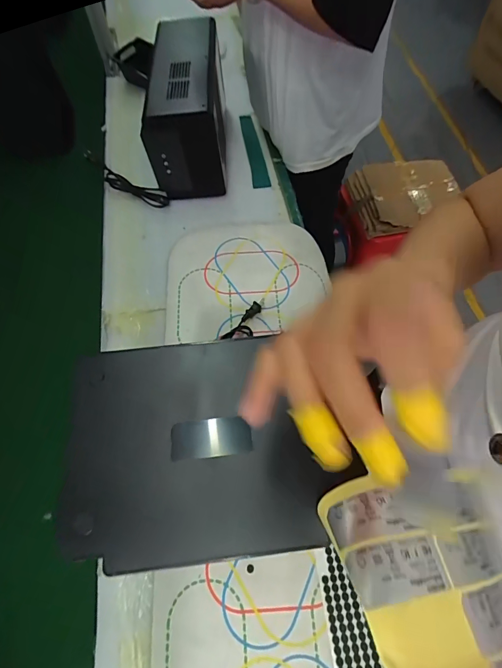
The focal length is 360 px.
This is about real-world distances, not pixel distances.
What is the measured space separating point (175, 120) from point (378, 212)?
65.9cm

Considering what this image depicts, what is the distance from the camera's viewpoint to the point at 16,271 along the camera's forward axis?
0.612 m

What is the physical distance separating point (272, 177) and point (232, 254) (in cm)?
24.5

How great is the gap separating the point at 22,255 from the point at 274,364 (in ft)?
2.000

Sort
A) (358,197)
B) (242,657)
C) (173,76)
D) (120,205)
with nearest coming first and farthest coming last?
(242,657) → (173,76) → (120,205) → (358,197)

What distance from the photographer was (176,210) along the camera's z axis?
80.6 centimetres

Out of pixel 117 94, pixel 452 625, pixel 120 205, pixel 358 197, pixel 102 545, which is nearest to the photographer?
pixel 452 625

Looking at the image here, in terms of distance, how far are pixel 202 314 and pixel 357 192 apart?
0.780 meters

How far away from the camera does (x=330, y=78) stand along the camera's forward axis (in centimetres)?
70.0

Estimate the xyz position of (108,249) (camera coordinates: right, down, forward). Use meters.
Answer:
(-0.294, -0.174, 0.751)

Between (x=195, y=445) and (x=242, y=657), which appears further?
(x=242, y=657)

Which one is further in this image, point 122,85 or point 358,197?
point 358,197

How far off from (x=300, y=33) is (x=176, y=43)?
0.889 ft

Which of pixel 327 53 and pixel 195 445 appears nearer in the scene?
pixel 195 445

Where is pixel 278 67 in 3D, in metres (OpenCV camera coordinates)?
(0.058, -0.561, 0.763)

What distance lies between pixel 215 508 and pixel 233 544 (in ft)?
0.074

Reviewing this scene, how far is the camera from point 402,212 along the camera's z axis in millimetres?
1061

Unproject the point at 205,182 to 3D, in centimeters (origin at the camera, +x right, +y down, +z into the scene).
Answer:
(-9.8, -32.6, 78.4)

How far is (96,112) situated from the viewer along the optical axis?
0.941 metres

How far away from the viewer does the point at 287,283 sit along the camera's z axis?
71.8 centimetres

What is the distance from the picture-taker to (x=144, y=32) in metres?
1.067

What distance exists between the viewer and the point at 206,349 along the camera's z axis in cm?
27.3

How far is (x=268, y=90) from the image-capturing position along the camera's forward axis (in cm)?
83.9
